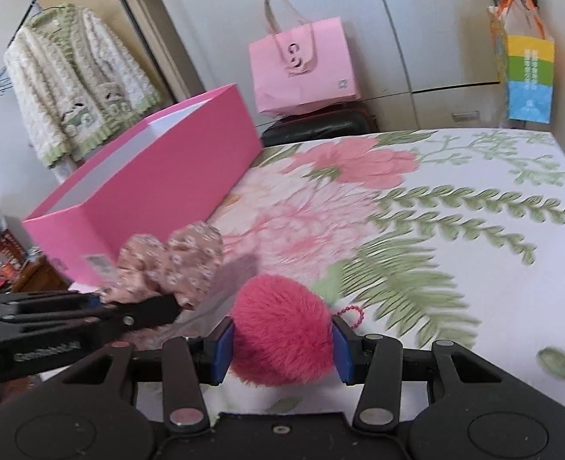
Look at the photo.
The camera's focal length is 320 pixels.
Operator: Compute the depth of the fluffy hot-pink pompom located at x=284, y=335 in camera coordinates.
A: 0.125 m
B: 0.081 m
C: 0.192 m
D: 0.297 m
Robot: A
Operator: Which one's further back, the pink paper bag located at x=303, y=68 or the point at x=244, y=260?
A: the pink paper bag located at x=303, y=68
B: the point at x=244, y=260
Robot: A
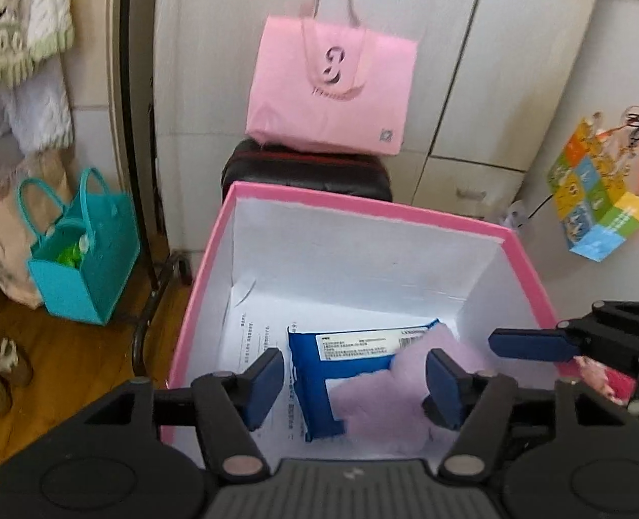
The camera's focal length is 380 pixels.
Operator: Compute the depth of the pink box located at x=367, y=204 in camera coordinates.
A: 0.070 m
B: 0.245 m
C: 0.106 m
D: 0.161 m
Robot: B
Operator: Which one's further back, the lilac plush toy located at x=387, y=401 or the point at x=144, y=423?
A: the point at x=144, y=423
B: the lilac plush toy located at x=387, y=401
Robot: B
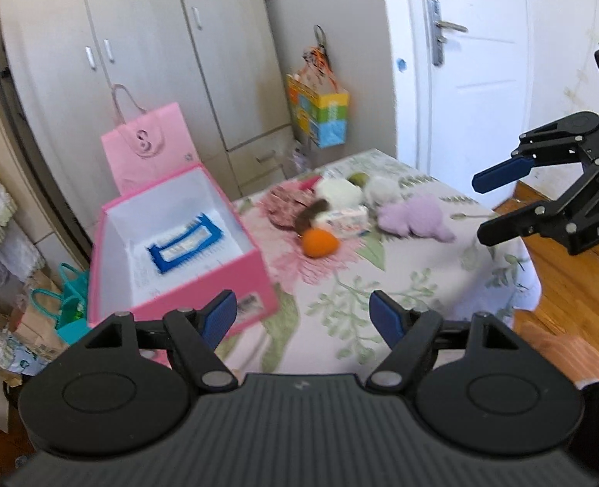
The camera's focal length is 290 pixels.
Operator: Compute the depth of the pink paper bag located at x=149, y=143 in camera coordinates.
A: 0.199 m
B: 0.096 m
C: 0.860 m
D: 0.414 m
Robot: C
Operator: Which one's further back, the point at x=118, y=361 or the open pink box located at x=209, y=281?
A: the open pink box located at x=209, y=281
B: the point at x=118, y=361
Robot: A
